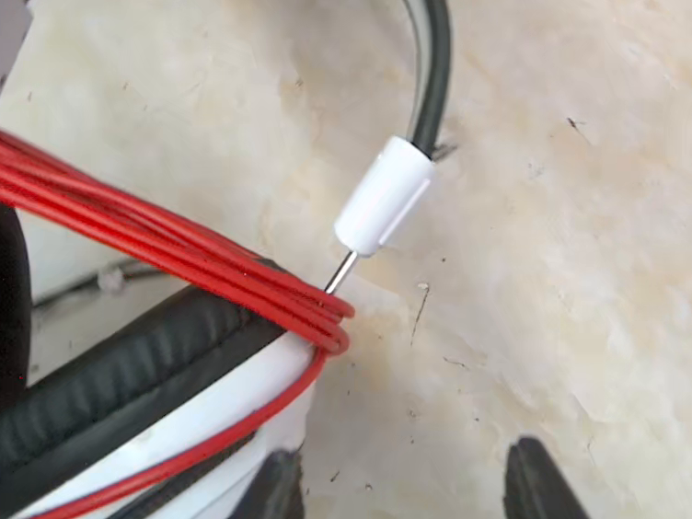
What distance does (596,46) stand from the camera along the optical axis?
1.571ft

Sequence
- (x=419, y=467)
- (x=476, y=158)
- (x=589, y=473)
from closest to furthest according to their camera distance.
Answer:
(x=419, y=467) < (x=589, y=473) < (x=476, y=158)

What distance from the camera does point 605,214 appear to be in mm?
422

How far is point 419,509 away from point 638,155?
286mm

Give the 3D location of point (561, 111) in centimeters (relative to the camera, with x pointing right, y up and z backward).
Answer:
(16.4, 10.5, -44.4)

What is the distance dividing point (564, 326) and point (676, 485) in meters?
0.099

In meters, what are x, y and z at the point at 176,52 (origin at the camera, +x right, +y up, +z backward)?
(-0.104, 0.121, -0.377)

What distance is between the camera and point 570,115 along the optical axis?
44.4cm

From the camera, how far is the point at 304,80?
39.5 centimetres

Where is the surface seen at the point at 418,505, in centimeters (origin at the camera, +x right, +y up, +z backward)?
(3.8, -10.8, -33.2)

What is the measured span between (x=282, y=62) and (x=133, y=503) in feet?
0.951

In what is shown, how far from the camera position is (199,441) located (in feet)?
0.531

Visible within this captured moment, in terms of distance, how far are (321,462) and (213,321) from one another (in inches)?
7.04

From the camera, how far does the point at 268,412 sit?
171 mm

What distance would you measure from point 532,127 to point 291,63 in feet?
0.583

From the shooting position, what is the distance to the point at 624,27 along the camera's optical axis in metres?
0.498

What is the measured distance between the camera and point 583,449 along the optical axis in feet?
1.188

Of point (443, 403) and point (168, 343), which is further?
point (443, 403)

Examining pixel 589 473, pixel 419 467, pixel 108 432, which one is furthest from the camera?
pixel 589 473

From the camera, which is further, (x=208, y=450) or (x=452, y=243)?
(x=452, y=243)

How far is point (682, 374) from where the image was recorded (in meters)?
0.395

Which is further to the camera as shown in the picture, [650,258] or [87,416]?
[650,258]

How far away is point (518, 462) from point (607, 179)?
0.388 m
